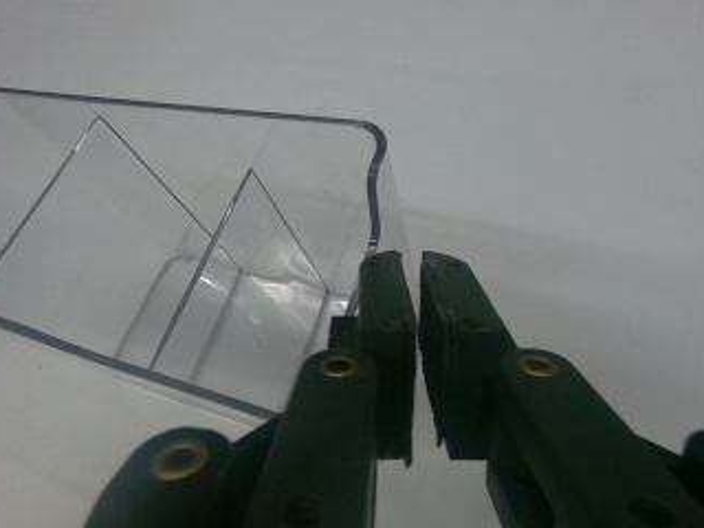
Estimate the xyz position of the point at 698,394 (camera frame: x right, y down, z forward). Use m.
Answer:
(0.112, 0.042, 0.150)

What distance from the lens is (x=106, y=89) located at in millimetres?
304

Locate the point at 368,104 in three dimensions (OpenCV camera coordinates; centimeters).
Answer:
(0.9, -8.1, 24.4)

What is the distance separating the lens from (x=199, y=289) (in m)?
0.21

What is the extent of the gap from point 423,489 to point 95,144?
14.8 cm

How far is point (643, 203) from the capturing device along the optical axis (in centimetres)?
18.4

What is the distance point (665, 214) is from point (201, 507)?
0.19m

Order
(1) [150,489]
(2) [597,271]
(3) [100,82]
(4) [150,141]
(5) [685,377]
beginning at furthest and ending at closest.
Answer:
(3) [100,82] → (2) [597,271] → (5) [685,377] → (4) [150,141] → (1) [150,489]

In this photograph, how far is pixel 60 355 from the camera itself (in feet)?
0.71

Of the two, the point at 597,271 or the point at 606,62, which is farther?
the point at 606,62

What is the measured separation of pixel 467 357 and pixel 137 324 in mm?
181

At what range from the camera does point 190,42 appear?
30.6cm

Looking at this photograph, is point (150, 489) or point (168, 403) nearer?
point (150, 489)

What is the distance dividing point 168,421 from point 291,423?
5.90 inches

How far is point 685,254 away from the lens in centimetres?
17.1

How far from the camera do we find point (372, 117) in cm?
23.9

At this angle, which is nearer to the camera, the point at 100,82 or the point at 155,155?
the point at 155,155

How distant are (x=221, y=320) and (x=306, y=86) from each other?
0.449 ft

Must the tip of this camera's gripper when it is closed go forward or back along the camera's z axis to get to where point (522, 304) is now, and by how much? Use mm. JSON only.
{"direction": "forward", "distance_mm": 65}

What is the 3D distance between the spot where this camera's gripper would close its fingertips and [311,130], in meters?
0.04

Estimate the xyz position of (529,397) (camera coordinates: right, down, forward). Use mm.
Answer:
(23, 18, 62)

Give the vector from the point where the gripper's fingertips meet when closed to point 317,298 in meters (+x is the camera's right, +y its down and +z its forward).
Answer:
(-0.026, 0.008, 0.085)

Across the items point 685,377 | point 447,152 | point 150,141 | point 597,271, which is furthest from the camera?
point 447,152

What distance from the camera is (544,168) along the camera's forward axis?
202 mm

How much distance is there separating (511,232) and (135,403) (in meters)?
0.17

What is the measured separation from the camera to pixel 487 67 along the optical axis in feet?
0.78

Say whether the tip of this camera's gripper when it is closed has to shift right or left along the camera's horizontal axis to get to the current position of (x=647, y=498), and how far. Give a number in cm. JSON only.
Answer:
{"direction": "right", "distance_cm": 1.7}
